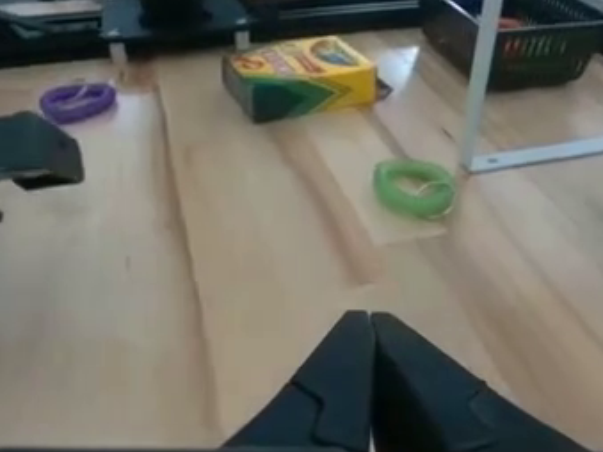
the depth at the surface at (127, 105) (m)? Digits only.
0.434
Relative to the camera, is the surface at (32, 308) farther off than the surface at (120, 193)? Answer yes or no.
No
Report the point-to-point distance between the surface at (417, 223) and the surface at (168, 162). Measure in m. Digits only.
0.162
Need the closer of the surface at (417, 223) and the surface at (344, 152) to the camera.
surface at (417, 223)
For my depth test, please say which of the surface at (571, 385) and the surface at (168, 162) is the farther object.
surface at (168, 162)
